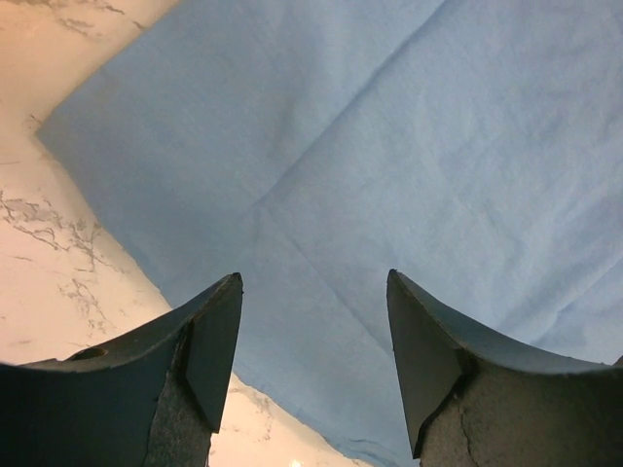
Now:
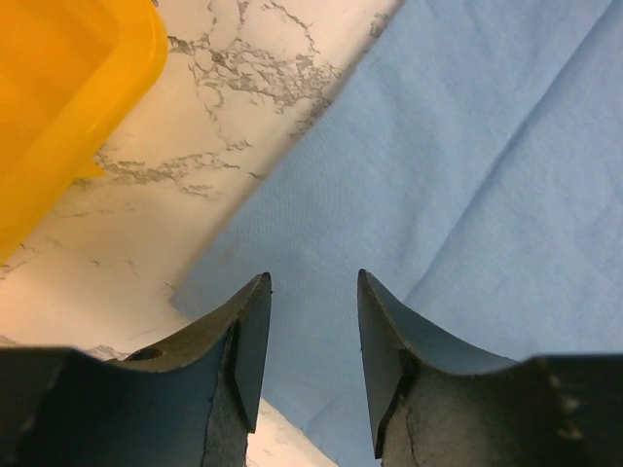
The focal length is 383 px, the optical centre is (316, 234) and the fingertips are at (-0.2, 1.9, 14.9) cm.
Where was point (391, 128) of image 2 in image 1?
[282, 15]
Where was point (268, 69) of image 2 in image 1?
out of view
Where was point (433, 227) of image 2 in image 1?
[309, 117]
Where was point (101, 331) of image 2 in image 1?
out of view
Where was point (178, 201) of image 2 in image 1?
[54, 32]
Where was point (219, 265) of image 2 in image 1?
[93, 106]
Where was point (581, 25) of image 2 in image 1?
out of view
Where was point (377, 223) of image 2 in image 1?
[257, 102]
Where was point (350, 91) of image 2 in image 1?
out of view
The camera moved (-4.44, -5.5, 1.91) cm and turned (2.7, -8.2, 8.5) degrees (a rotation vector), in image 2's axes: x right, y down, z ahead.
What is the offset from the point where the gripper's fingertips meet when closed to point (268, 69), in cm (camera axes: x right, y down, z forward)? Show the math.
Same point in image 1: out of view, so can't triangulate
Estimated depth ≈ 17.8 cm
Right of the camera = (x − centre x) × depth / focal length = (268 − 316) × 17.8 / 383 = -2.2 cm
Down from the camera = (y − centre y) × depth / focal length = (69 − 234) × 17.8 / 383 = -7.7 cm
Offset = (right, down, depth) − fingertips = (-2.2, -7.7, 17.8) − (-0.2, 1.9, 14.9) = (-2.0, -9.6, 2.9) cm
Would closing now pinch that exact spot? no
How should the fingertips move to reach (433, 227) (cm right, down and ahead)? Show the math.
Same point in image 1: (309, 117)
Lens distortion: small
With the camera's turn undone = (309, 117) rotated by (-2.7, 8.2, -8.5) degrees = (348, 134)
Shift in y = 134 − 227 = -93 px
Pixels from centre = 134 − 234 = -100 px
Depth = (focal length × move down − pixels from centre × move ahead) / shift = (383 × (-5.5) − (-100) × 1.91) / (-93) = (-2106.5 − (-191)) / (-93) = -1915.5 / (-93) = 20.6 cm
Right of the camera = (x − centre x) × depth / focal length = (433 − 316) × 20.6 / 383 = 6.3 cm
Down from the camera = (y − centre y) × depth / focal length = (227 − 234) × 20.6 / 383 = -0.4 cm
Offset = (right, down, depth) − fingertips = (6.3, -0.4, 20.6) − (-0.2, 1.9, 14.9) = (6.5, -2.3, 5.7) cm
Would closing now pinch that exact spot? no
